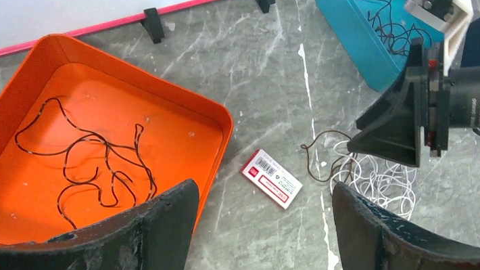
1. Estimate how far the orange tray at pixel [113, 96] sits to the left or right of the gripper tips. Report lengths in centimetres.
left by 17.1
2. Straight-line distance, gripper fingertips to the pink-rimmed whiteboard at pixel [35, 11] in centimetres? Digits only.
29.0
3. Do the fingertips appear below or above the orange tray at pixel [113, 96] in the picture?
below
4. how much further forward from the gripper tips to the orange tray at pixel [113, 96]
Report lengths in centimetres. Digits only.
15.8
